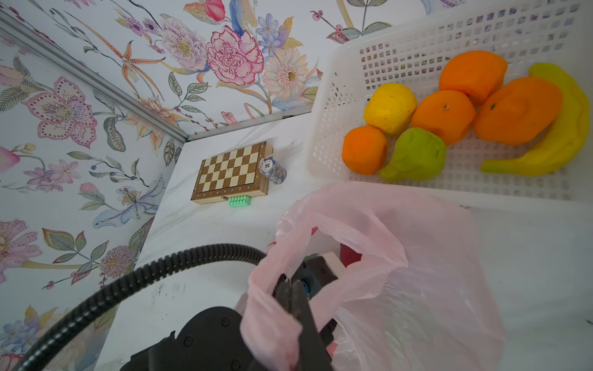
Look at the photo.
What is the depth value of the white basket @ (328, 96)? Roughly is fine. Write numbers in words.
thirty-six centimetres
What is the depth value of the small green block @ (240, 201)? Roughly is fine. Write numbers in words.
forty-nine centimetres
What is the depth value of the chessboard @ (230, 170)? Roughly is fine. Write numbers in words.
fifty-two centimetres
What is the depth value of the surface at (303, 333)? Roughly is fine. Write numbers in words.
seven centimetres
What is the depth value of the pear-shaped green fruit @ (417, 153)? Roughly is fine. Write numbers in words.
twenty-seven centimetres
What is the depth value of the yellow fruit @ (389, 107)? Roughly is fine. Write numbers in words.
thirty-one centimetres
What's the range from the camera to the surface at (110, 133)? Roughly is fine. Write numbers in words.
sixty-five centimetres
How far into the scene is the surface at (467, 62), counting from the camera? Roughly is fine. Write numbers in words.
twenty-eight centimetres
